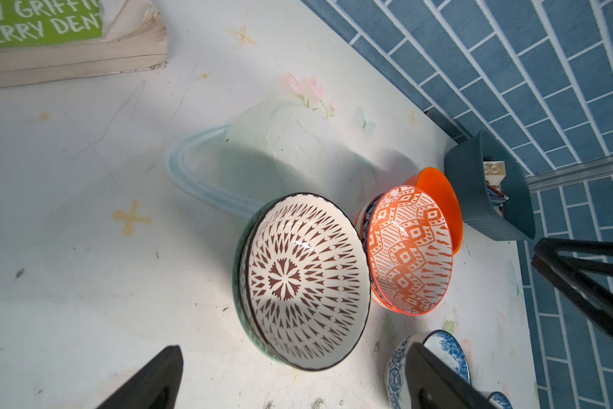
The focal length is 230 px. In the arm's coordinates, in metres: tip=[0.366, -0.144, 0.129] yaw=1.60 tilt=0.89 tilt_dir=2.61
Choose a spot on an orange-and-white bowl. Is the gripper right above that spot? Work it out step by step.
Orange-and-white bowl: pixel (409, 250)
Going straight down, the gripper lands at: (246, 327)
Gap right in the picture ~ 0.208 m
Gap up in the picture ~ 0.054 m
Picture right, in the arm's axes = (cos(yaw), sin(yaw)) = (cos(1.60), sin(1.60)) = (-0.029, 1.000)
Picture up, in the arm's axes = (-sin(yaw), cos(yaw)) = (-1.000, -0.029)
Move = gap right * picture right + gap up * picture up = 0.208 * (-0.029, 1.000) + 0.054 * (-1.000, -0.029) = (-0.060, 0.206) m
Target = tip + move = (0.366, -0.144) + (-0.060, 0.206) = (0.306, 0.062) m
Length of the move = sqrt((-0.060)**2 + 0.206**2) = 0.215 m
Lined up (within 0.02 m)? 0.215 >= 0.02, so no
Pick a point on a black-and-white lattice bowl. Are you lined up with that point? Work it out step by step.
Black-and-white lattice bowl: pixel (305, 282)
Going straight down, the gripper lands at: (246, 327)
Gap right in the picture ~ 0.073 m
Gap up in the picture ~ 0.022 m
Picture right, in the arm's axes = (cos(yaw), sin(yaw)) = (cos(1.60), sin(1.60)) = (-0.029, 1.000)
Picture up, in the arm's axes = (-sin(yaw), cos(yaw)) = (-1.000, -0.029)
Move = gap right * picture right + gap up * picture up = 0.073 * (-0.029, 1.000) + 0.022 * (-1.000, -0.029) = (-0.024, 0.072) m
Target = tip + move = (0.366, -0.144) + (-0.024, 0.072) = (0.342, -0.072) m
Length of the move = sqrt((-0.024)**2 + 0.072**2) = 0.076 m
Lined up (within 0.02 m)? 0.076 >= 0.02, so no
